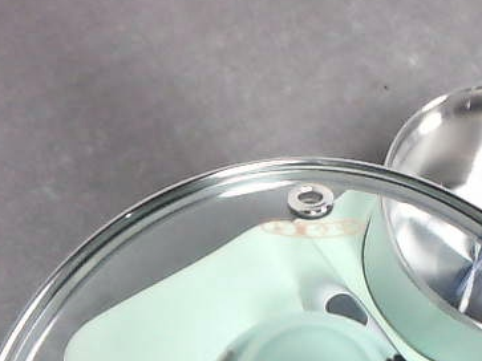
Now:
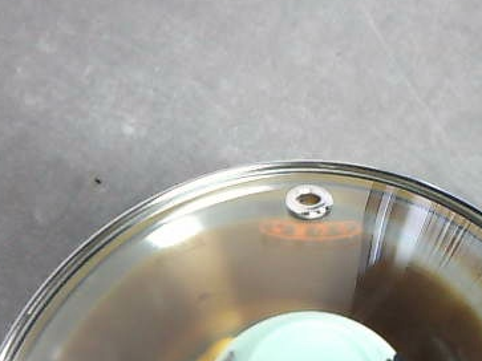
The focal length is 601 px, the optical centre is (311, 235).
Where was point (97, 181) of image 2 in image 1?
[385, 87]
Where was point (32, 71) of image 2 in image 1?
[361, 7]
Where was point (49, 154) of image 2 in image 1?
[360, 61]
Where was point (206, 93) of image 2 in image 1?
[467, 54]
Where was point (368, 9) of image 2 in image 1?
out of view
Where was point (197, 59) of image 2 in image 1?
[467, 30]
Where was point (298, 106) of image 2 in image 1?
out of view
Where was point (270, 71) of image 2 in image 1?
out of view
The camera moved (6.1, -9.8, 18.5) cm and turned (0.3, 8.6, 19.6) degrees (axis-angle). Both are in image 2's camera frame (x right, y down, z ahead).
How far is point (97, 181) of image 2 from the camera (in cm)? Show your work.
Same point in image 1: (385, 87)
Lens distortion: small
With the camera's turn undone = (385, 87) rotated by (-0.3, -8.6, -19.6) degrees = (243, 89)
Disparity in x = 243 - 97 = 146 px
Pixels from centre = 243 - 311 = -68 px
Depth = (focal length * move right - pixels from centre * move ahead) / disparity = (601 * 6.1 - (-68) * 18.5) / 146 = (3666.1 - (-1258)) / 146 = 4924.1 / 146 = 33.7 cm
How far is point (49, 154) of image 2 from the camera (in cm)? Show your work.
Same point in image 1: (360, 61)
Lens distortion: small
With the camera's turn undone = (360, 61) rotated by (-0.3, -8.6, -19.6) degrees = (210, 72)
Disparity in x = 210 - 49 = 161 px
Pixels from centre = 210 - 311 = -101 px
Depth = (focal length * move right - pixels from centre * move ahead) / disparity = (601 * 6.1 - (-101) * 18.5) / 161 = (3666.1 - (-1868.5)) / 161 = 5534.6 / 161 = 34.4 cm
